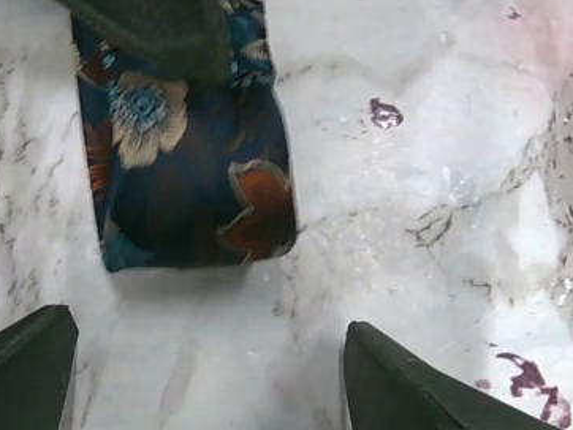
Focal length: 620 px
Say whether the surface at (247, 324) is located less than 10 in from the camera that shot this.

Yes.

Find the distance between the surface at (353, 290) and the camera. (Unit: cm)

It's 16.2 cm away.

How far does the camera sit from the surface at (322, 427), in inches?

It's 6.0 in away.

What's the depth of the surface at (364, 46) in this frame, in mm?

Roughly 177 mm.

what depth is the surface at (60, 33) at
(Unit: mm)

Depth: 163 mm.

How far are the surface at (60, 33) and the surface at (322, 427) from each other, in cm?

It's about 12.3 cm.

